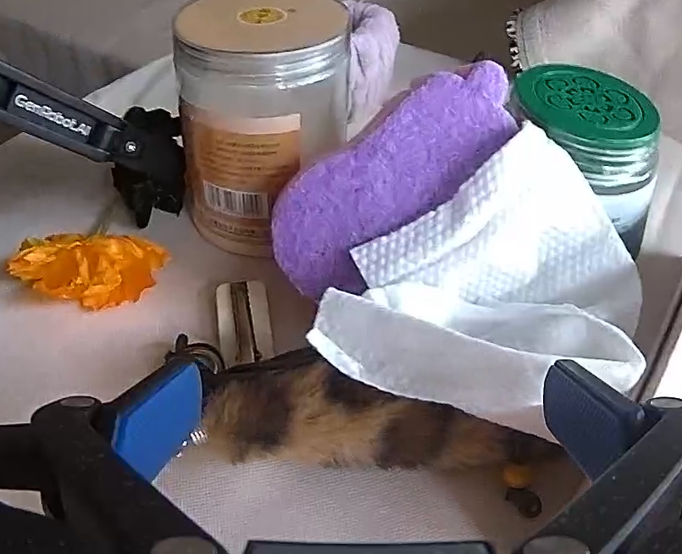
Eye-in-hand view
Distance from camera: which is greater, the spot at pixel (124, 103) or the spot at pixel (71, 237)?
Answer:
the spot at pixel (124, 103)
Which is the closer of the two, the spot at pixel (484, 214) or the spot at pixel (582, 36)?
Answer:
the spot at pixel (484, 214)
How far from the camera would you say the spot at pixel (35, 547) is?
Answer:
about 2.2 inches
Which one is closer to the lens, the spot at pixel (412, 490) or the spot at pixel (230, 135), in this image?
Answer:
the spot at pixel (412, 490)
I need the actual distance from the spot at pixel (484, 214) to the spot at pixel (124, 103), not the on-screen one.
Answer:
about 10.2 inches
